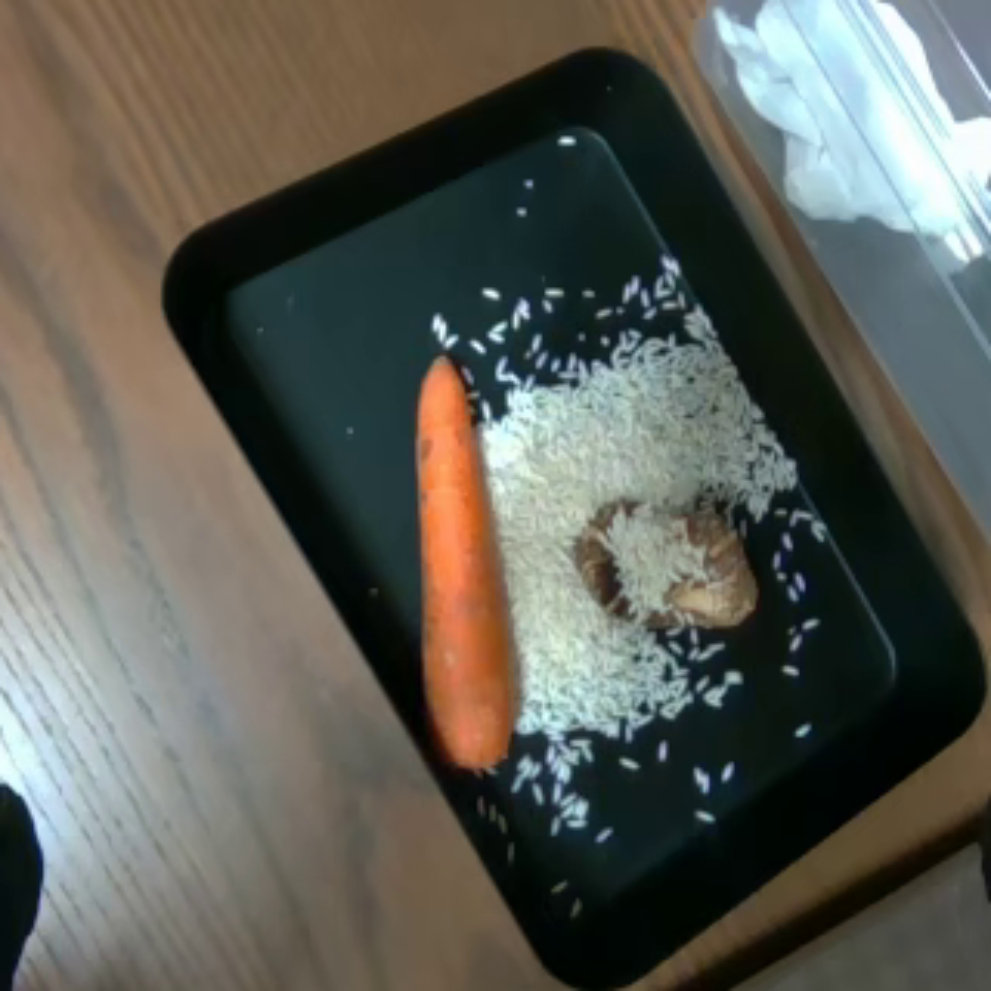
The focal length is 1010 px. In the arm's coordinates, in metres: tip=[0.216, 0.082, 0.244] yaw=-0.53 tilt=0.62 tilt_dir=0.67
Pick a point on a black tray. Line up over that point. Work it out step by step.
Black tray: pixel (320, 323)
Spot straight below the gripper: (325, 662)
Gap right in the image ~ -0.005 m
Gap up in the image ~ 0.116 m
Image right, in the arm's axes = (cos(yaw), sin(yaw)) = (cos(-0.53), sin(-0.53)) = (0.863, -0.506)
Image up, in the arm's axes = (-sin(yaw), cos(yaw)) = (0.506, 0.863)
Move = gap right * image right + gap up * image up = -0.005 * (0.863, -0.506) + 0.116 * (0.506, 0.863) = (0.054, 0.103) m
New position = tip + move = (0.216, 0.082) + (0.054, 0.103) = (0.270, 0.185) m
Distance to move = sqrt(0.054**2 + 0.103**2) = 0.116 m
Lined up before moving (within 0.02 m)? 0.116 >= 0.02, so no
